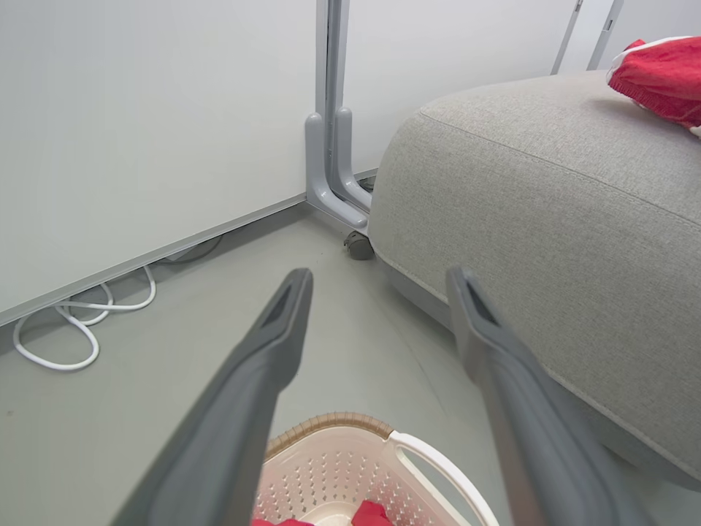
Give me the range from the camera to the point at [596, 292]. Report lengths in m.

That's 0.316 m.

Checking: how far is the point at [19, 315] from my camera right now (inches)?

It's about 20.1 in away.

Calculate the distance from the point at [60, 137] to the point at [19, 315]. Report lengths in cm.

~25.1 cm

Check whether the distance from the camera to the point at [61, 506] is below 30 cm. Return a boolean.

false

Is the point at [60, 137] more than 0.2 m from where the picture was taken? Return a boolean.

true

